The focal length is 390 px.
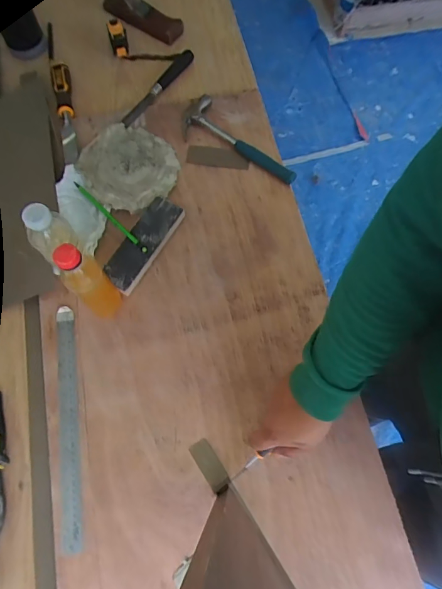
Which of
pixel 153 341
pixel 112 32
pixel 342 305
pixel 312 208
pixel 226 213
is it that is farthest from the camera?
pixel 312 208

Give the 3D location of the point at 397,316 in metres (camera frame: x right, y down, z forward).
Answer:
(0.167, 0.021, 0.373)

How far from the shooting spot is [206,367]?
0.60 meters

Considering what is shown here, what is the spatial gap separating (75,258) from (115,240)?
8.38 inches

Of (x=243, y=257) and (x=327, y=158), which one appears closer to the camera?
(x=243, y=257)

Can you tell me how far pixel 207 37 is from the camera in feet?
2.73

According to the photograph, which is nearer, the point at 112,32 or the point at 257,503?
the point at 257,503

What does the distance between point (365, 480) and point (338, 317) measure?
292mm

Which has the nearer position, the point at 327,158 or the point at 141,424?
the point at 141,424

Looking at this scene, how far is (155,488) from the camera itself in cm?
55.2

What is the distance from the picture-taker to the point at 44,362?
2.023 ft

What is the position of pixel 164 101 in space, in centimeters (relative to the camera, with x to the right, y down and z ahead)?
(-11.6, -39.9, 81.3)

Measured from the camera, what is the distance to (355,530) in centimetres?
53.3

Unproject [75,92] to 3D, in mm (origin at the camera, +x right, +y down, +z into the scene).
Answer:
(-304, -422, 824)

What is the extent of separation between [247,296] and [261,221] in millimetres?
153

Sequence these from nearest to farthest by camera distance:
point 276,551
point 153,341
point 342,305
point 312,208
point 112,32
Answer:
point 342,305 < point 276,551 < point 153,341 < point 112,32 < point 312,208

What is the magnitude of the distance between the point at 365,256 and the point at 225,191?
0.41 m

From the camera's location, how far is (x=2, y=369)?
23.91 inches

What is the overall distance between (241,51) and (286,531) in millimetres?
924

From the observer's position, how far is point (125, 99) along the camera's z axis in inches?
32.43

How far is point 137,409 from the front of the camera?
579 millimetres

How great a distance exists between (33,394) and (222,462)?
1.002 ft

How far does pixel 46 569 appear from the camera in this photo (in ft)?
1.72
